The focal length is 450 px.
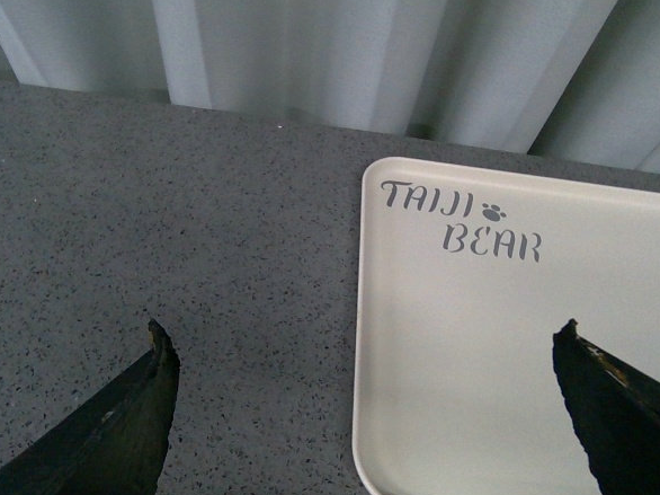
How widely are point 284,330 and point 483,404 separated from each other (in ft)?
0.426

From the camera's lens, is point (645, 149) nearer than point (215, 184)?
No

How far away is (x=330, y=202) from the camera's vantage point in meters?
0.369

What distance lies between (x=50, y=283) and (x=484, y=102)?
1.221 feet

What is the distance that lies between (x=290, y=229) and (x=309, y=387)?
0.127 metres

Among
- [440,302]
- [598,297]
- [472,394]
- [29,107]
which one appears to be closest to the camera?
[472,394]

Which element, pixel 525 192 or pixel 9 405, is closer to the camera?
pixel 9 405

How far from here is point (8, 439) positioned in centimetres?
22.2

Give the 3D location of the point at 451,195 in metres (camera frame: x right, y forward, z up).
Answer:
(0.105, 0.393, 0.045)

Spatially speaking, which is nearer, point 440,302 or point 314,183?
point 440,302

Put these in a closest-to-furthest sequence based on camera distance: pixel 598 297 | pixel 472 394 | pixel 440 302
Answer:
1. pixel 472 394
2. pixel 440 302
3. pixel 598 297

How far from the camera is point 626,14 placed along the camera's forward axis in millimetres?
360

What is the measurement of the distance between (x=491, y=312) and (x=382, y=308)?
0.259ft

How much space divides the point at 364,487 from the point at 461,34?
0.349 m

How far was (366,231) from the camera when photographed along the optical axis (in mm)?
348

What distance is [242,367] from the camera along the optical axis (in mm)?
265

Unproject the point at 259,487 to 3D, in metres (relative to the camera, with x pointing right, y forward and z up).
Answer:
(-0.036, 0.226, -0.123)

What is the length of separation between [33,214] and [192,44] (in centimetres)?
19.1

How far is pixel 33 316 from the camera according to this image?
268 millimetres

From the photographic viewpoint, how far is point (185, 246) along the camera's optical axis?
321 mm

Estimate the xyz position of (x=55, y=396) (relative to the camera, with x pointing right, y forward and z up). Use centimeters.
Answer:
(-15.1, 24.0, -8.2)

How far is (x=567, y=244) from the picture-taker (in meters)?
0.377

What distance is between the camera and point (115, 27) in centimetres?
40.8
